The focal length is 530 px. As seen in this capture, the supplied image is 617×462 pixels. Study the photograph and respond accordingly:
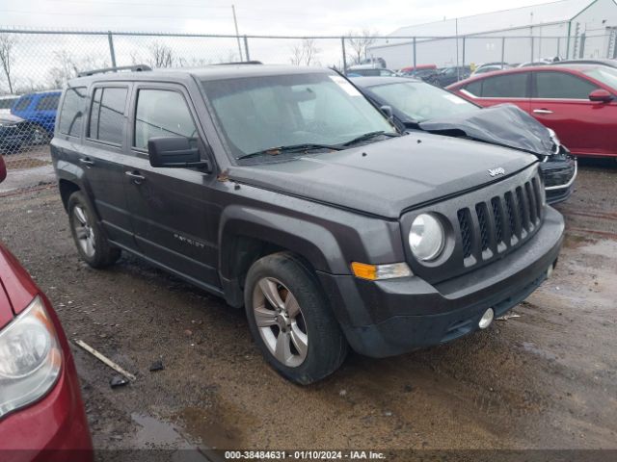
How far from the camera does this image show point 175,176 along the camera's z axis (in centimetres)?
369

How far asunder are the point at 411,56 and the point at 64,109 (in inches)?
1676

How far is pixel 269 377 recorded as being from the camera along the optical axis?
337 centimetres

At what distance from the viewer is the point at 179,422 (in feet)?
9.86

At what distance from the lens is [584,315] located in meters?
3.89

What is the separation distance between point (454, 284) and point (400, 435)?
32.9 inches

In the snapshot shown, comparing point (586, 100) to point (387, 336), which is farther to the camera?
point (586, 100)

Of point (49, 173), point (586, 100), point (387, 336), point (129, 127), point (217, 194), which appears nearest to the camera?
point (387, 336)

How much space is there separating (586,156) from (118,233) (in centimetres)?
662

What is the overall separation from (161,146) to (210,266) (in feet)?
2.96

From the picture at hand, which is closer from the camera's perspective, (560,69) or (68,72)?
(560,69)

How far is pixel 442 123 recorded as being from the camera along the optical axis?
6.00 metres

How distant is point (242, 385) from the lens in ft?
10.8

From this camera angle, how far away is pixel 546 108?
26.3ft

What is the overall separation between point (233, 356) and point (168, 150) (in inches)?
57.4

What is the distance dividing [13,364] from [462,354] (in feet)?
8.59

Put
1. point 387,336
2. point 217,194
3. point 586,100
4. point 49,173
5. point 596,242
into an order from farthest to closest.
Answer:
point 49,173
point 586,100
point 596,242
point 217,194
point 387,336

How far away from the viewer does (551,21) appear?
41.7m

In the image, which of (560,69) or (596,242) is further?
(560,69)

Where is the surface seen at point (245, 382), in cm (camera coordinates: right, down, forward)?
(-40, 95, 333)

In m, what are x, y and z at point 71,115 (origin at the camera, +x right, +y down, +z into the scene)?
(-2.29, -1.12, 5.15)

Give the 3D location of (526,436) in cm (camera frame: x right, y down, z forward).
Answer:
(110, 104, 268)

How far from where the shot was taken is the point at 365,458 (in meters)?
2.63
